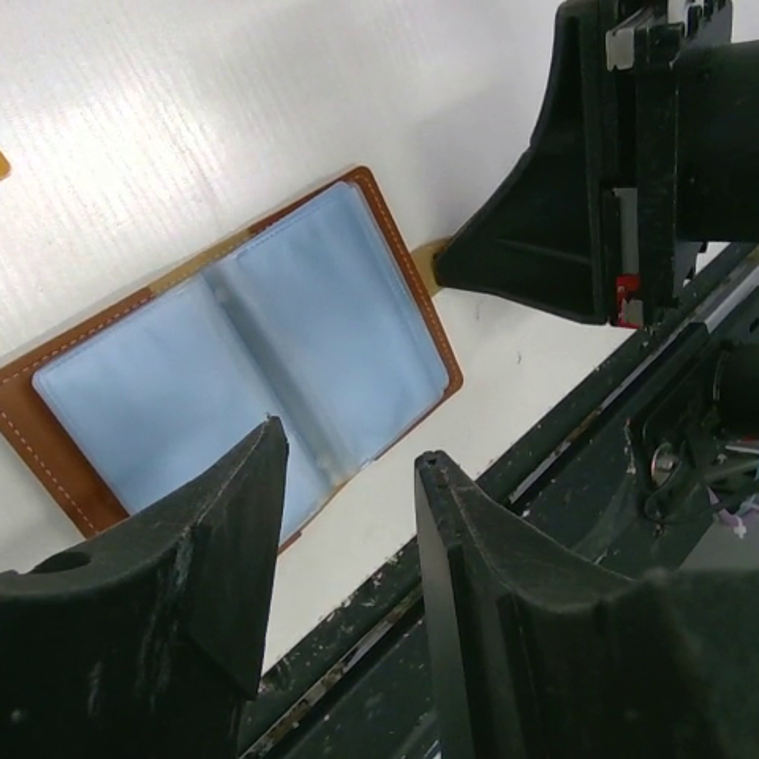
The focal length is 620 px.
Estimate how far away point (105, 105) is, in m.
0.190
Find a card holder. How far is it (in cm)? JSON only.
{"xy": [302, 323], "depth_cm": 22.4}
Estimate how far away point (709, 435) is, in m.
0.403
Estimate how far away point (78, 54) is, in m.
0.185
